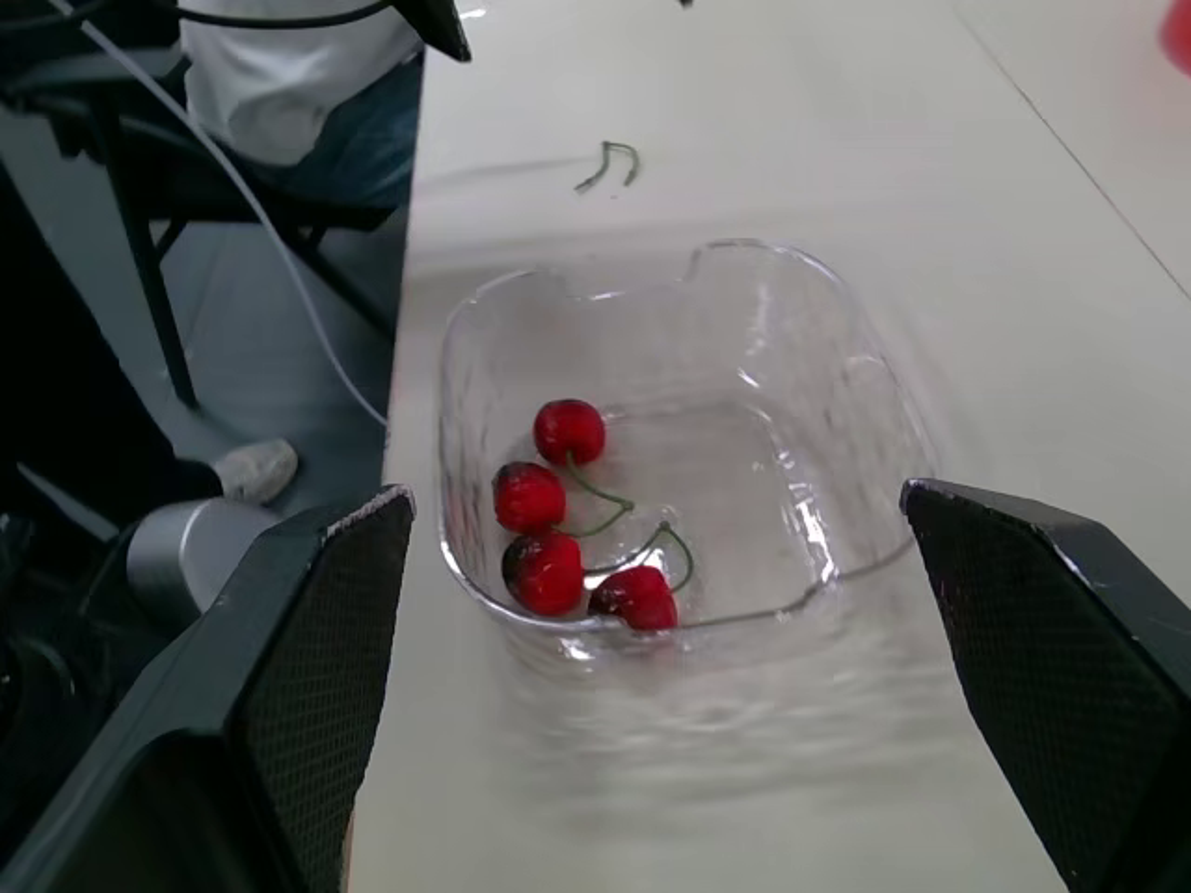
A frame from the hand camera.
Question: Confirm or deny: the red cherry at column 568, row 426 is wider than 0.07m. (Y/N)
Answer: N.

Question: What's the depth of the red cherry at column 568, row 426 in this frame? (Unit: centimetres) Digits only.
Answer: 30.2

